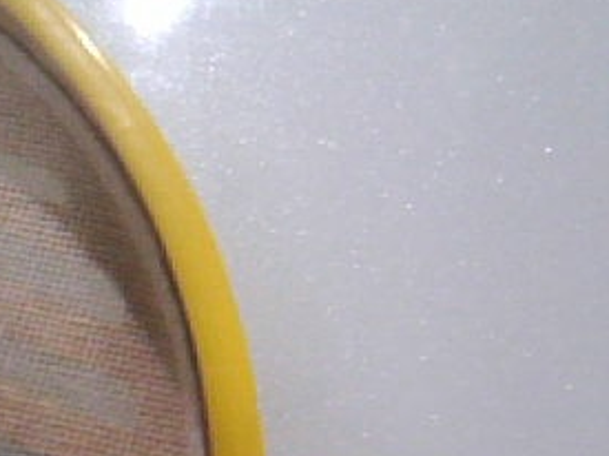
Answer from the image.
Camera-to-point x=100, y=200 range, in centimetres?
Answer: ~18 centimeters.
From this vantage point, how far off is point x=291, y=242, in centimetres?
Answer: ~22 centimeters.
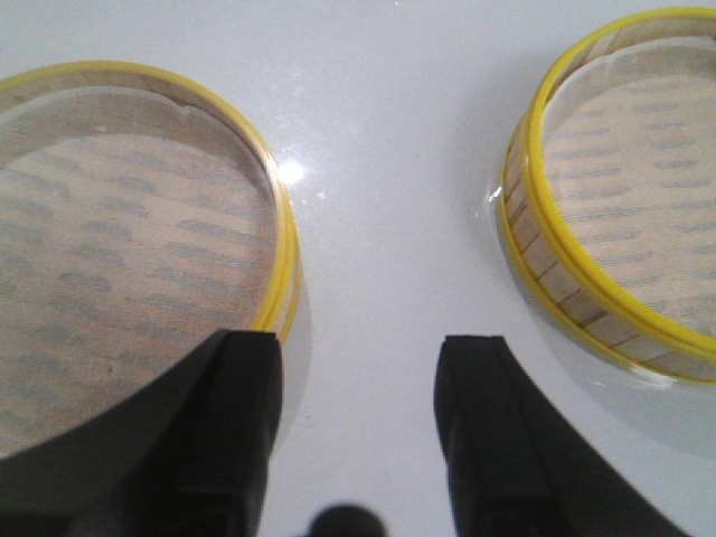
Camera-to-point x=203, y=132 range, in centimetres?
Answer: ~34 centimeters.
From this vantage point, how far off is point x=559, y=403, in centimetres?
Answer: ~31 centimeters.
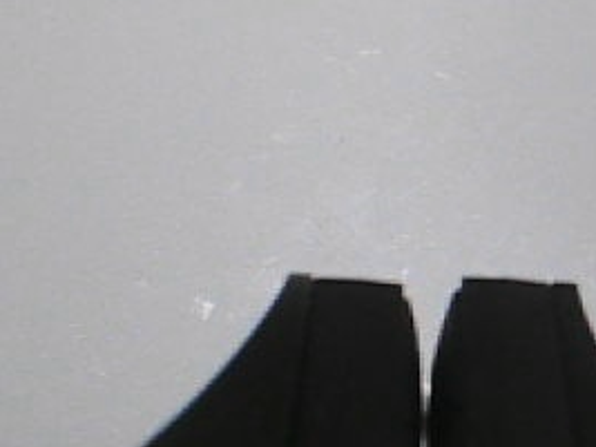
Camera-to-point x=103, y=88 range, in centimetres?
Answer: ~50 centimeters.
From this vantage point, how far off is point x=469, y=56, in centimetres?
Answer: ~49 centimeters.
